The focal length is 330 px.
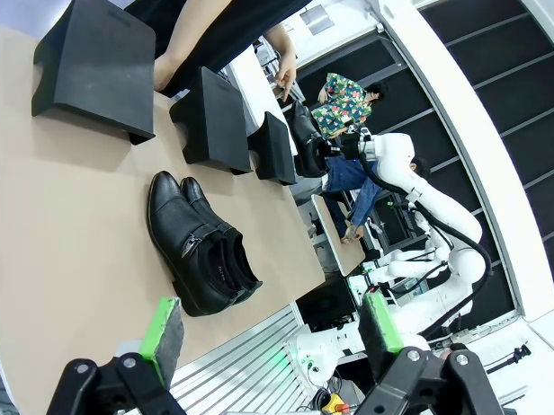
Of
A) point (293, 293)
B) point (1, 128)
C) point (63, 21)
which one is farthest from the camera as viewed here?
point (293, 293)

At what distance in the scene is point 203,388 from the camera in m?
0.637

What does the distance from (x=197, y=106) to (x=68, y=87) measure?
378 millimetres

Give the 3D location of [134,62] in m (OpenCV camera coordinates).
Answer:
(-0.256, -0.263, 0.510)

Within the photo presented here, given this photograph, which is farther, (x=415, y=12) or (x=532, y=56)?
(x=415, y=12)

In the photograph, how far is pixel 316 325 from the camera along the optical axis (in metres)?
2.184

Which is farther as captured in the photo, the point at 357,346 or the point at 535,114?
the point at 535,114

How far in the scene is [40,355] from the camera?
0.870 ft

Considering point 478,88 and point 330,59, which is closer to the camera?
point 478,88

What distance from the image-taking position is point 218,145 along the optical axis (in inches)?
29.37

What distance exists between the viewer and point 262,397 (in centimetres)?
79.5

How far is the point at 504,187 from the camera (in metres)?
3.790

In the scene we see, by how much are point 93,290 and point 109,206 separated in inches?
5.66

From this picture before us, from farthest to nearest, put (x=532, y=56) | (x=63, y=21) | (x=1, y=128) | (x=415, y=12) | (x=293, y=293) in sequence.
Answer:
(x=415, y=12) → (x=532, y=56) → (x=293, y=293) → (x=63, y=21) → (x=1, y=128)

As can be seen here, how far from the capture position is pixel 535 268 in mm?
3489

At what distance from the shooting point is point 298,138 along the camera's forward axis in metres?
1.099

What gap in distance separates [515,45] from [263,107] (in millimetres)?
4650

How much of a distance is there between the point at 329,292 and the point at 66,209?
1982mm

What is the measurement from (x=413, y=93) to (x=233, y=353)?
4.979 m

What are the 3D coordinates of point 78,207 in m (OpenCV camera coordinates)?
(-0.282, -0.002, 0.406)

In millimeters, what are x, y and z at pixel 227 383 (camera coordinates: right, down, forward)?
(-121, 428, 709)

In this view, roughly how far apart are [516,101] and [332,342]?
4649mm

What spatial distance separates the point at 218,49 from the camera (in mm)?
832
